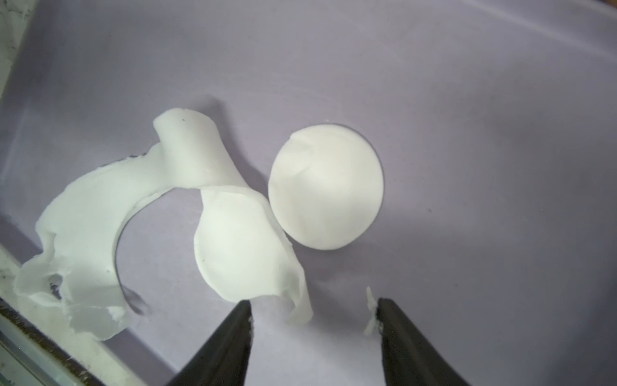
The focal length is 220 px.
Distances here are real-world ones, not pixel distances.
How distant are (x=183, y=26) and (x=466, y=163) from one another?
0.19 m

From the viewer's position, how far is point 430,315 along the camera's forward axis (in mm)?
112

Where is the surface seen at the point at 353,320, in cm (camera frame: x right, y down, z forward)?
(2.4, 6.6, 12.0)

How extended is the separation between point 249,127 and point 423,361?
12.8 centimetres

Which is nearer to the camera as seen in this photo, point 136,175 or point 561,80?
point 561,80

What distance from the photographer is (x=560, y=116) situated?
0.334 feet

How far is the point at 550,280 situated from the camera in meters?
0.10

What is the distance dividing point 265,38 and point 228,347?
0.481 ft

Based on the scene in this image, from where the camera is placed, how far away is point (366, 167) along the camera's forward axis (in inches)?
4.61

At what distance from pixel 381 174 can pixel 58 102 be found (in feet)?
0.78

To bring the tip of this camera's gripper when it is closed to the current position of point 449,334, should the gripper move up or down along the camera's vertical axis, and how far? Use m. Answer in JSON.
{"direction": "down", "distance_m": 0.017}

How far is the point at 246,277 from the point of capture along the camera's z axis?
0.432ft

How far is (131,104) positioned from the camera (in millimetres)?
148

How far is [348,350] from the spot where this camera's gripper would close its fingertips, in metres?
0.04

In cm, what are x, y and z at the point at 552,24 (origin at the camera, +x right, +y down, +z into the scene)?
(11.2, -7.2, 10.0)

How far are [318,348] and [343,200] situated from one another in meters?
0.08

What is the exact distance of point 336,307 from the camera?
12.1 centimetres

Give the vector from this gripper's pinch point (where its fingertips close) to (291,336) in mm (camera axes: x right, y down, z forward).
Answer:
(-12, 28, 31)

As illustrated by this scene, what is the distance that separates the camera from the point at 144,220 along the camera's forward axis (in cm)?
14.6

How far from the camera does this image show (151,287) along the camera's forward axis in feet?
0.48

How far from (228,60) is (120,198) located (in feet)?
0.38

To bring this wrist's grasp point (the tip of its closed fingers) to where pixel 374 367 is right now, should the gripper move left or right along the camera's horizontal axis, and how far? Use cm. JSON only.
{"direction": "right", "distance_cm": 3.5}

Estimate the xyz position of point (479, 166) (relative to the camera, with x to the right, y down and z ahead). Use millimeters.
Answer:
(85, -12, 108)

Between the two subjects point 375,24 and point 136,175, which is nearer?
point 375,24
